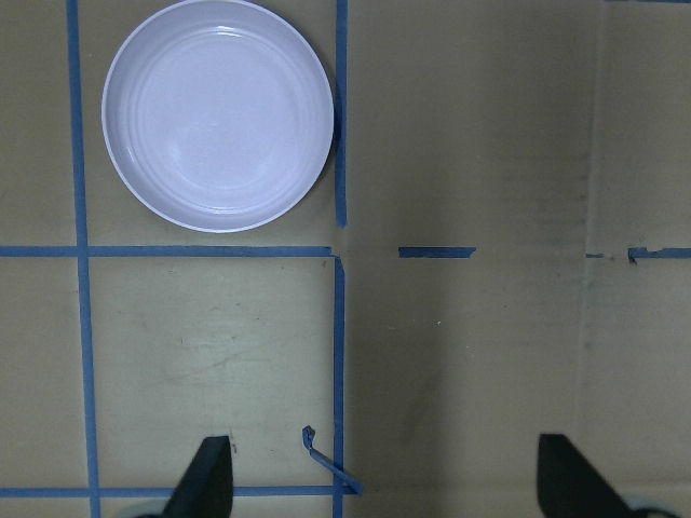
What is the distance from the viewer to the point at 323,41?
17.85 inches

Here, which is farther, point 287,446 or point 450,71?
point 287,446

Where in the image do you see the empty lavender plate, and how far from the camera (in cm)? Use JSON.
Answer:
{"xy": [218, 113], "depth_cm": 45.5}

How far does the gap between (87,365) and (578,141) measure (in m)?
0.514

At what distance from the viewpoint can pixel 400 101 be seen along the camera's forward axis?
1.516 feet

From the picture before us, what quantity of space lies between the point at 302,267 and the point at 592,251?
28.0 centimetres

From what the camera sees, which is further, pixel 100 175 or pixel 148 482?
pixel 148 482

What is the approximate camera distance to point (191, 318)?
478 millimetres

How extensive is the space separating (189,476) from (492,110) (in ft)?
1.411

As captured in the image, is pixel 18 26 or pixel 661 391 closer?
pixel 18 26

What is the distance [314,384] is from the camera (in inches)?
19.25

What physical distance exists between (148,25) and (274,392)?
1.152 feet

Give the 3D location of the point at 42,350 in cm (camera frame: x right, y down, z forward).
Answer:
(-29.4, 8.8, 47.6)

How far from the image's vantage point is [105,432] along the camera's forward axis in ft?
1.598

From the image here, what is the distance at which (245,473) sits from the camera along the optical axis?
49.6 cm

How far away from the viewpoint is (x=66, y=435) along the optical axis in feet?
1.594

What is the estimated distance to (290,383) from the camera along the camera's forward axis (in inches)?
19.22

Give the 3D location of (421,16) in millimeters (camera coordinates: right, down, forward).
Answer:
(65, -220, 454)
